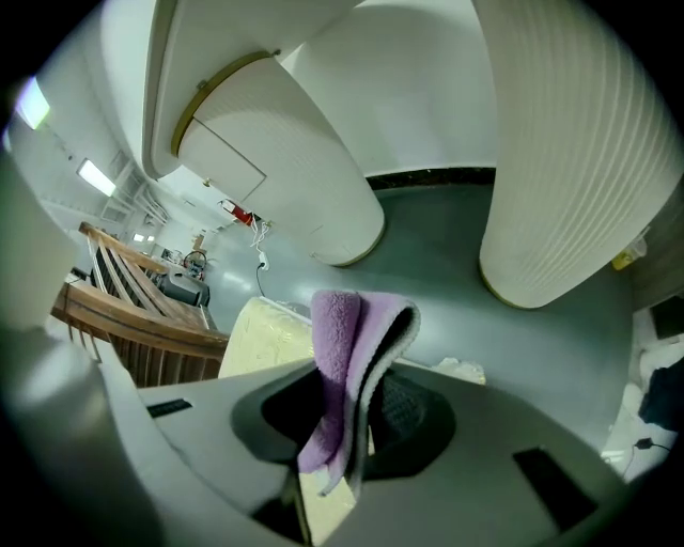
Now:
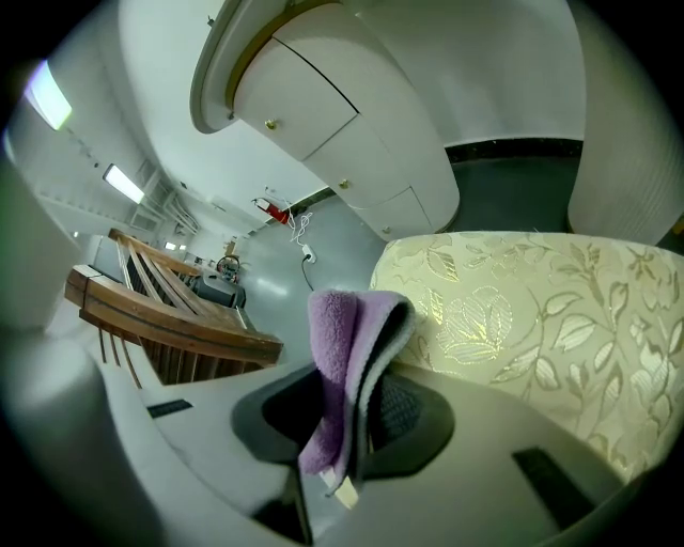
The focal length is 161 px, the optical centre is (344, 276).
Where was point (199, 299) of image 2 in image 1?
[165, 298]
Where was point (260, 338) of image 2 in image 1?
[217, 337]
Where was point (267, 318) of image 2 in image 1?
[228, 317]
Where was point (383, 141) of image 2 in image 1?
[290, 195]
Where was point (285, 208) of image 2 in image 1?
[250, 211]
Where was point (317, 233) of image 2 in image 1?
[274, 241]
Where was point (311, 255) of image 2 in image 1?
[265, 264]
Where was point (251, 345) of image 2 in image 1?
[210, 344]
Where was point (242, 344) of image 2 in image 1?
[202, 343]
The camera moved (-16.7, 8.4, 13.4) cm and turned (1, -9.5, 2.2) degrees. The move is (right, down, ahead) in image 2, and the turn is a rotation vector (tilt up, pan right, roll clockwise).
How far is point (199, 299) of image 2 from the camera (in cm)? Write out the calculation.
Match in image 1: (165, 298)
Lens distortion: too large to triangulate
Depth by eye ≈ 134.8 cm
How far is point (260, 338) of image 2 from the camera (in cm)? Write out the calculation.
Match in image 1: (217, 337)
Lens distortion: too large to triangulate
Depth by eye ≈ 89.5 cm
